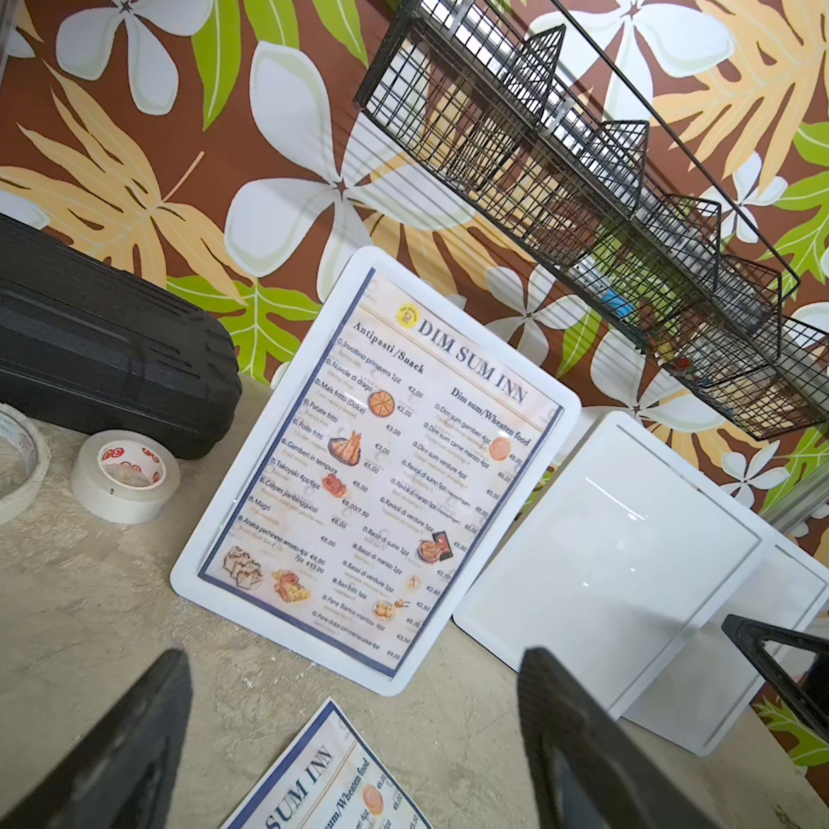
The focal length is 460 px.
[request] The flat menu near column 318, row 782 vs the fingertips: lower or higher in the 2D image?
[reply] lower
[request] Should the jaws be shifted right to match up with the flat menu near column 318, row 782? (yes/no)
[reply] no
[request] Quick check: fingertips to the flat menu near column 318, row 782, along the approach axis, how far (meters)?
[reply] 0.071 m
